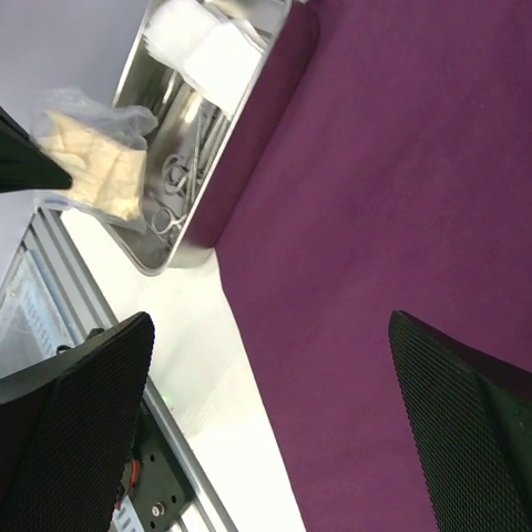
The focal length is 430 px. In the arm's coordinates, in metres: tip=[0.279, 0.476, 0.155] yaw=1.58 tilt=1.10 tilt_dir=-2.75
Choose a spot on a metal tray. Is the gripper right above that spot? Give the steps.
Metal tray: at (194, 135)
Spot straight below the gripper: (408, 317)
Offset right in the image ≈ -0.181 m
Offset up in the image ≈ 0.157 m
Image right, in the arm's axes = (cos(yaw), sin(yaw)) = (cos(1.58), sin(1.58)) = (-0.009, 1.000)
Image up, in the arm's axes = (-sin(yaw), cos(yaw)) = (-1.000, -0.009)
Move = offset right * image right + offset up * image up = -0.181 * (-0.009, 1.000) + 0.157 * (-1.000, -0.009) = (-0.155, -0.182) m
New position = tip + move = (0.279, 0.476) + (-0.155, -0.182) = (0.124, 0.294) m
Distance to move = sqrt((-0.155)^2 + (-0.182)^2) = 0.239 m
Lined up (within 0.02 m)? 0.239 >= 0.02, so no
